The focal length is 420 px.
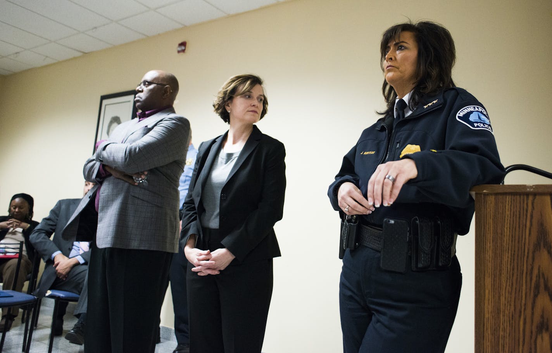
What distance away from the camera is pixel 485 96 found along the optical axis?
8.93 ft

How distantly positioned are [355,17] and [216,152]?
198cm

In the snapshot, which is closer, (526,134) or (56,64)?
(526,134)

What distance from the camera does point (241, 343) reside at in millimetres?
1628

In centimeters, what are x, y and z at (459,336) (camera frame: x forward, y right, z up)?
(259, 112, -97)

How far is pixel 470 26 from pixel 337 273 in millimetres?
1923

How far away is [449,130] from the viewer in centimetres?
111

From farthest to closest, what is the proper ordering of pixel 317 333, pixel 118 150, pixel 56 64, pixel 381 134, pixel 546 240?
1. pixel 56 64
2. pixel 317 333
3. pixel 118 150
4. pixel 381 134
5. pixel 546 240

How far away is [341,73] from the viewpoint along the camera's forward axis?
3287 millimetres

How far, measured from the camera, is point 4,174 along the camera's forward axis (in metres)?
6.19

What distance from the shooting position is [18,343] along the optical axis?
321cm

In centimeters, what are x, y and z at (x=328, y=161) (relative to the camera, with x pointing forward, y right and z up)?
(327, 40, 11)

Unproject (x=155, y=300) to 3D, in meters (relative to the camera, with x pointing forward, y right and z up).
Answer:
(1.89, -0.53, -0.55)

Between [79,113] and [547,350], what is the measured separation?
5.54 m

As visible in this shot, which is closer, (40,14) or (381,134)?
(381,134)

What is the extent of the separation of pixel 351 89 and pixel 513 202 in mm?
2502

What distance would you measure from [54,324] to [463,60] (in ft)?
11.0

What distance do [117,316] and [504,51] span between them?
8.78 feet

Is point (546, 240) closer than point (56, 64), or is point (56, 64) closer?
point (546, 240)

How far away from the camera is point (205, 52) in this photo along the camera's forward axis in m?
4.24

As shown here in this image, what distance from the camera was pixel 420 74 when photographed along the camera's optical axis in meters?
1.27

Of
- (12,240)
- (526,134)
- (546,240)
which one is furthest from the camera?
(12,240)

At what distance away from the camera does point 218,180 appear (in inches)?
71.9
